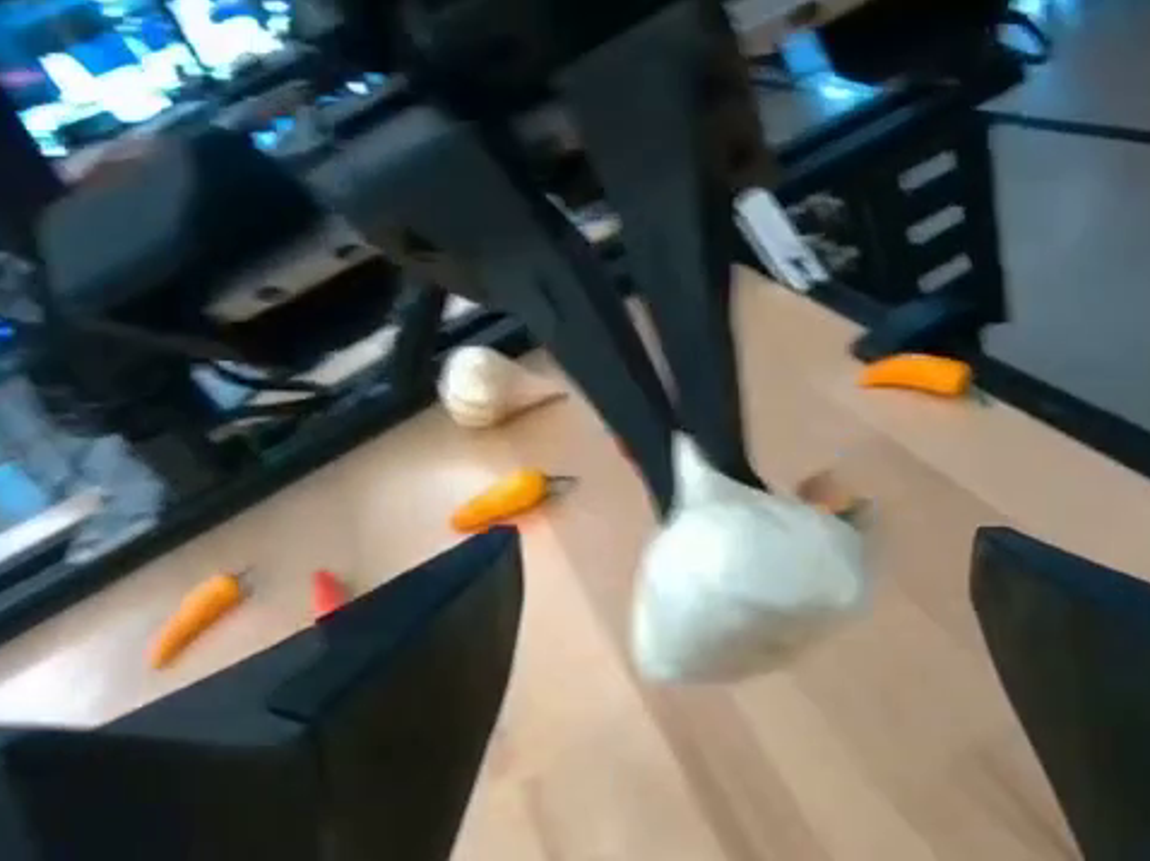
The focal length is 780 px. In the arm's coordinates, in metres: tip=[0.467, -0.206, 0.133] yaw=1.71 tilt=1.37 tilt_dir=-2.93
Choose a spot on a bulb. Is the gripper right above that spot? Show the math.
Bulb: pixel (739, 573)
Going straight down, the gripper lands at: (759, 571)
Offset right in the image ≈ -0.002 m
Offset up in the image ≈ -0.002 m
Image right, in the arm's axes = (cos(yaw), sin(yaw)) = (cos(1.71), sin(1.71)) = (-0.139, 0.990)
Image up, in the arm's axes = (-sin(yaw), cos(yaw)) = (-0.990, -0.139)
Move = offset right * image right + offset up * image up = -0.002 * (-0.139, 0.990) + (-0.002) * (-0.990, -0.139) = (0.002, -0.002) m
New position = tip + move = (0.467, -0.206) + (0.002, -0.002) = (0.469, -0.208) m
Distance to move = sqrt(0.002^2 + (-0.002)^2) = 0.003 m
Lined up (within 0.02 m)? 0.003 < 0.02, so yes
